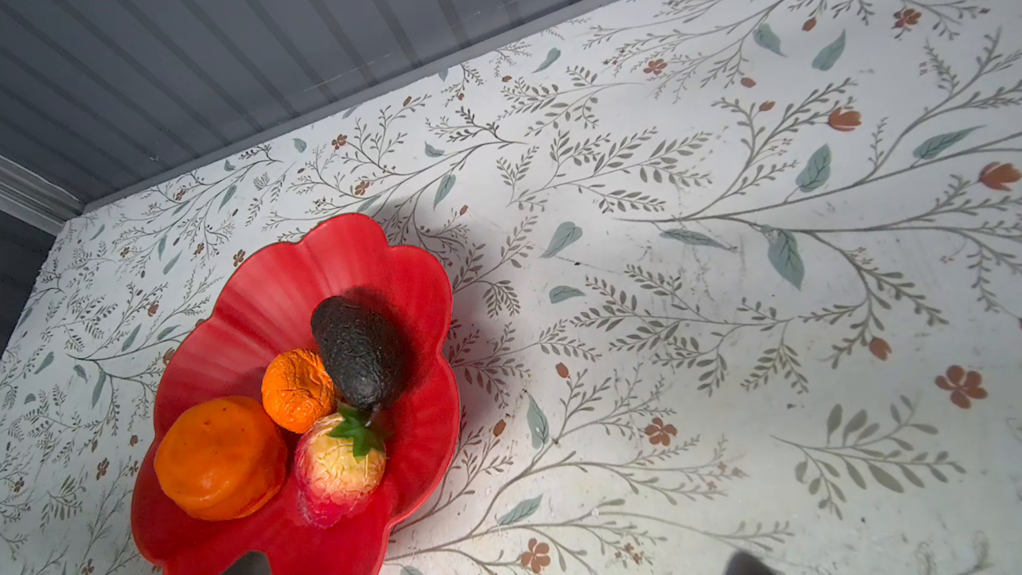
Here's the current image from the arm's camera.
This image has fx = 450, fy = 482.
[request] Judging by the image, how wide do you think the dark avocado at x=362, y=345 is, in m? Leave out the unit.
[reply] 0.050
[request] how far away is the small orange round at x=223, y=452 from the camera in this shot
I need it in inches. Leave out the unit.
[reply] 11.0
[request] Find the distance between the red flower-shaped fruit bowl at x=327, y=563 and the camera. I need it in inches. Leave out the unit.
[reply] 10.5
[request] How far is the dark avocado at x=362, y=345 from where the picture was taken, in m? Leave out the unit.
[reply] 0.279
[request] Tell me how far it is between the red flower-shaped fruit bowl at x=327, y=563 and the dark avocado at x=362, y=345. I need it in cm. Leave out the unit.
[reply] 12.1
